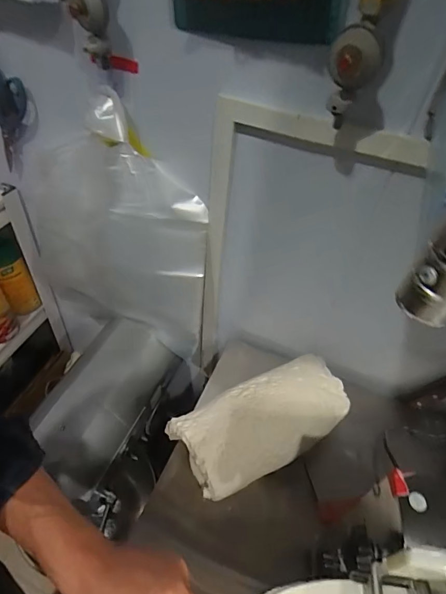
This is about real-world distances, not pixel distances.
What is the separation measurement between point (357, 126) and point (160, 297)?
46.9 centimetres

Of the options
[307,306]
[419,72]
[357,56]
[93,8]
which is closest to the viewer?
[357,56]

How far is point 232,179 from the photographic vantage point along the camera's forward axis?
0.644 m

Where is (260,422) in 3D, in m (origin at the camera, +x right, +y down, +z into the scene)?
(0.062, 0.208, 0.628)

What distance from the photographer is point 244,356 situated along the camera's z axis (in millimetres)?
912

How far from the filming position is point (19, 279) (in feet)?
3.326

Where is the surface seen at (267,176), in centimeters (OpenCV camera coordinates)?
(7.0, -19.2, 62.2)

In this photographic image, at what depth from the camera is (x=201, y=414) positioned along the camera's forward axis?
2.124 ft

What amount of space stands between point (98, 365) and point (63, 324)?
43.6 centimetres

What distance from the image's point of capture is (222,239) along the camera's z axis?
0.712 m

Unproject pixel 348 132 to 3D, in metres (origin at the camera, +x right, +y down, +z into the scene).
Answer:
(0.160, -0.210, 0.506)

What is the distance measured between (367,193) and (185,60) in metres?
0.317

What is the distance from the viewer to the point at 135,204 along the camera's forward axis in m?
0.672

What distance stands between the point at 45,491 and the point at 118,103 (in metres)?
0.570

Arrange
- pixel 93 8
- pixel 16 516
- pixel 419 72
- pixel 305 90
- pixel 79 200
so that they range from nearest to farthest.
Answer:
pixel 16 516
pixel 419 72
pixel 93 8
pixel 305 90
pixel 79 200

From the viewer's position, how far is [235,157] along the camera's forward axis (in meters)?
0.616

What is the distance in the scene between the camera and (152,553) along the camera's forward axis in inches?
13.86

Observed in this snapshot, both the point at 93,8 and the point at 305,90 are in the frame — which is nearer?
the point at 93,8

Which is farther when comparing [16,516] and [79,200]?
[79,200]

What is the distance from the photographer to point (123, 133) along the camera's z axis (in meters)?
0.641

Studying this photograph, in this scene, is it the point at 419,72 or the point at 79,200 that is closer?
the point at 419,72

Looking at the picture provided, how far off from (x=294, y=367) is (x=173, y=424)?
25.2cm

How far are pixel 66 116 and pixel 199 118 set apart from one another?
0.882 ft
